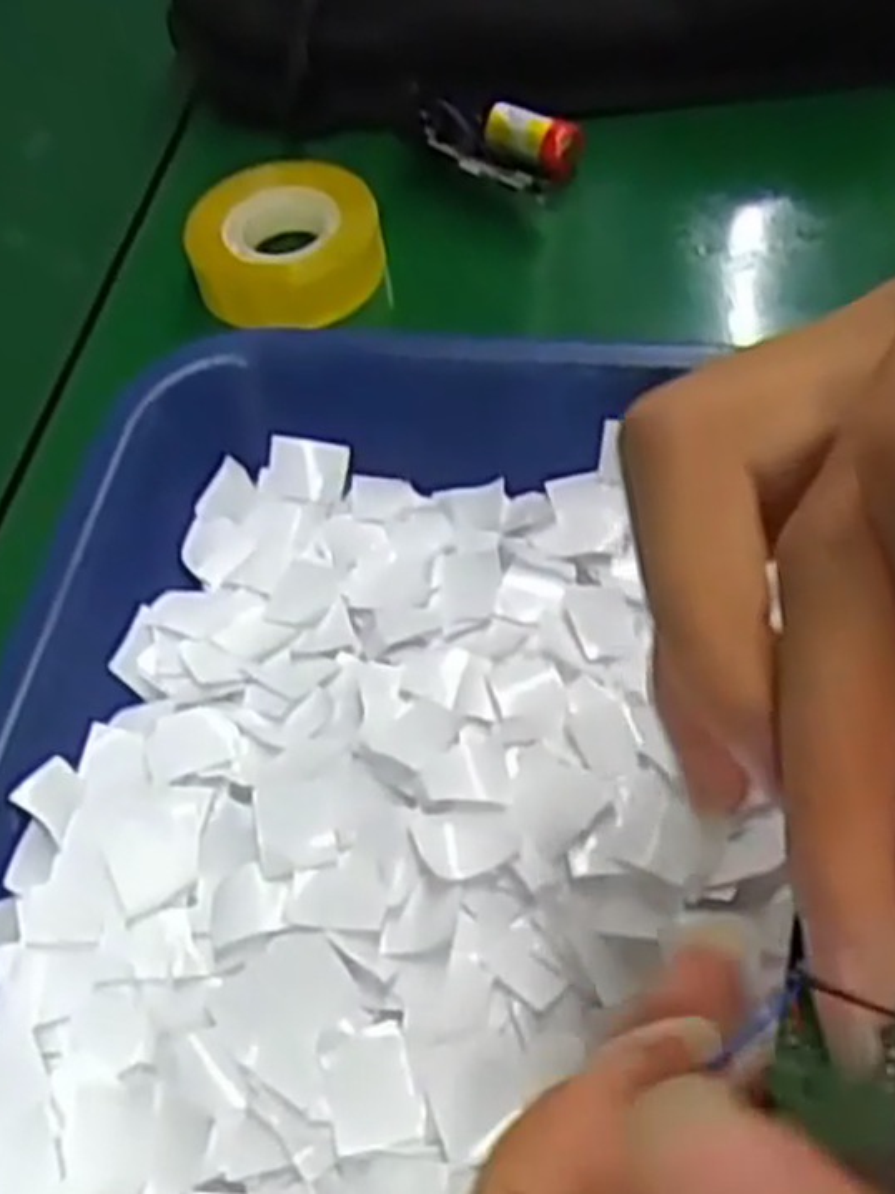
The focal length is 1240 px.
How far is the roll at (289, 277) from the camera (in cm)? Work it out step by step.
Endpoints: (183, 246), (384, 246)
Actual size ~ 6.1 cm
Size in pixels = 384 - 183 = 201 px
Depth = focal length * actual size / size in pixels = 1240 * 6.1 / 201 = 37.6 cm
